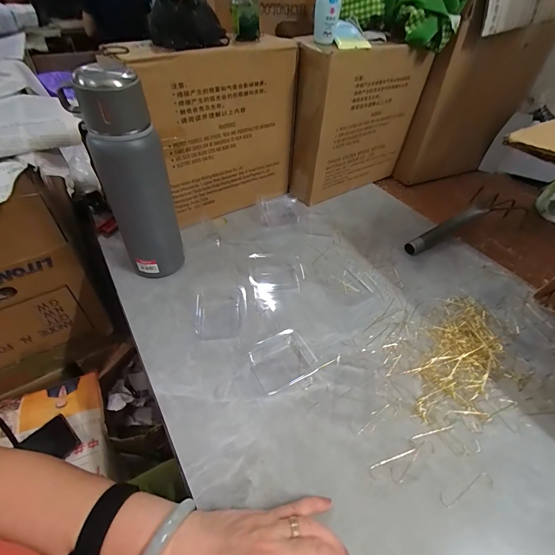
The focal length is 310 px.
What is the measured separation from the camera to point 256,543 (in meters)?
0.244

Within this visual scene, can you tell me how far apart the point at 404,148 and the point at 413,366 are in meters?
0.549

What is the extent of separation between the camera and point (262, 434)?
0.342 meters

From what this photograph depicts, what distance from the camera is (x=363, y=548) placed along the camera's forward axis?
0.280 metres

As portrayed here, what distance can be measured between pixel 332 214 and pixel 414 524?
511mm

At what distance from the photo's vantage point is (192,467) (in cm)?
31.6

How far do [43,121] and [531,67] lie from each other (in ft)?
3.288

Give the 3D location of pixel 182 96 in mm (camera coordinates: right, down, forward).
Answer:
(-138, -263, 450)

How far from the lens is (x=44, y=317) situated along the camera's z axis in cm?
62.2

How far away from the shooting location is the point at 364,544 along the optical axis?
28.2 centimetres

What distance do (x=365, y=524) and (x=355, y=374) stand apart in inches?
5.99

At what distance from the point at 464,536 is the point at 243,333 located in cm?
30.9

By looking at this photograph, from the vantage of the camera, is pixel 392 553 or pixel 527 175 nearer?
pixel 392 553

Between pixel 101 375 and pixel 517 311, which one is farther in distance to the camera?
pixel 101 375

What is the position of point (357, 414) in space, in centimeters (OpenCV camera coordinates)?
(9.4, 16.0, 36.3)

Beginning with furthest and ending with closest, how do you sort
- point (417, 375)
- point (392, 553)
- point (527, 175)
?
point (527, 175) → point (417, 375) → point (392, 553)

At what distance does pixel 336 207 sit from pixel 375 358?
14.60 inches

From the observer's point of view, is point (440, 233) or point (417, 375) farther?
point (440, 233)

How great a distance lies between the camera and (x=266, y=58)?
19.39 inches

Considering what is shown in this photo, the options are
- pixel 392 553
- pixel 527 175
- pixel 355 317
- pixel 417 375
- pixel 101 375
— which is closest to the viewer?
pixel 392 553

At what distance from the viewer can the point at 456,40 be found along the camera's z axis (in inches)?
22.43

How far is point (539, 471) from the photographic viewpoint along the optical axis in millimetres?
333

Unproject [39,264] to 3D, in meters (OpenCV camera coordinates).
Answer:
(-0.422, -0.023, 0.550)
